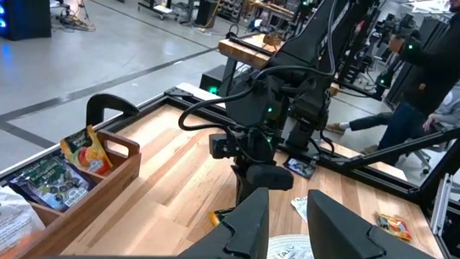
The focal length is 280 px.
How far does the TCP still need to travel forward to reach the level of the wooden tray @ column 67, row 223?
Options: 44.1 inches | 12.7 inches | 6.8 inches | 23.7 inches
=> 6.8 inches
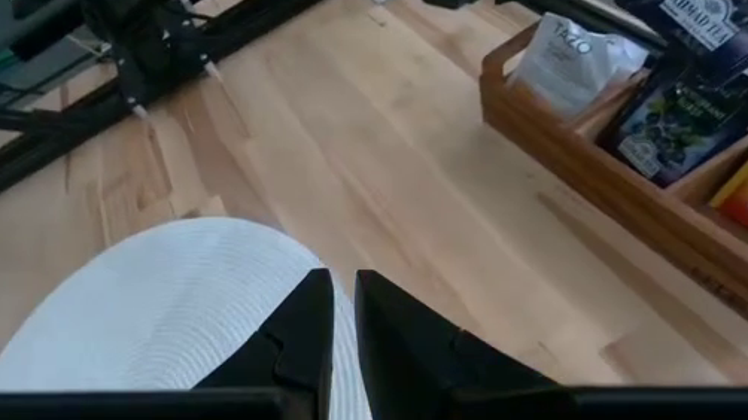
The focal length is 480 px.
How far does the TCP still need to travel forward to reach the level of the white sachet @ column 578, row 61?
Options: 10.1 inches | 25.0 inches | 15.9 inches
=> 10.1 inches
